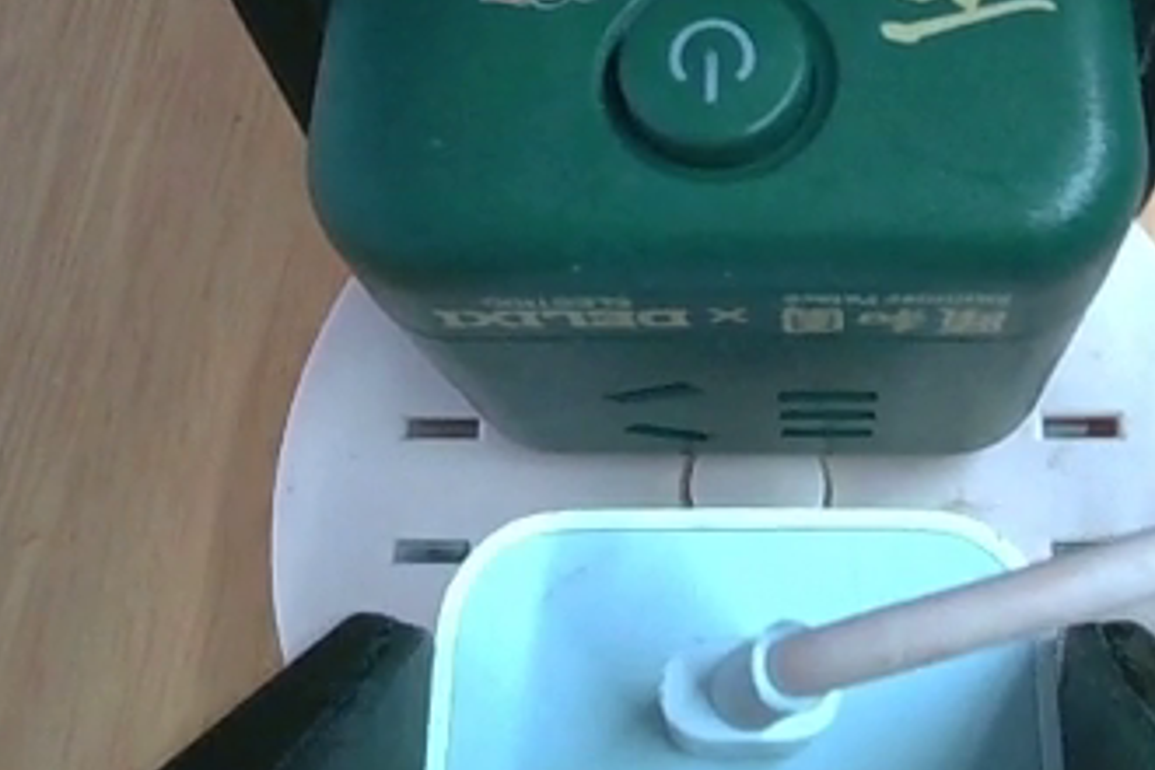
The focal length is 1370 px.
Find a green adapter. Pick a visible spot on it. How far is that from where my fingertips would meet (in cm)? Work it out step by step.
Where the fingertips would meet: at (747, 695), depth: about 9.5 cm
Green adapter: at (729, 131), depth: about 8.5 cm
Ahead = object depth - fingertip depth = 8.5 - 9.5 = -1.0 cm
Right of the fingertips: about -0.1 cm
Down from the fingertips: about -3.9 cm
Distance = sqrt(ahead^2 + right^2 + down^2) = sqrt((-1.0)^2 + (-0.1)^2 + (-3.9)^2) = 4.0 cm
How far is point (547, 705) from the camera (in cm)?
9.1
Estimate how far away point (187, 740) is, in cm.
16.0
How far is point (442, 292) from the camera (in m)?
0.090
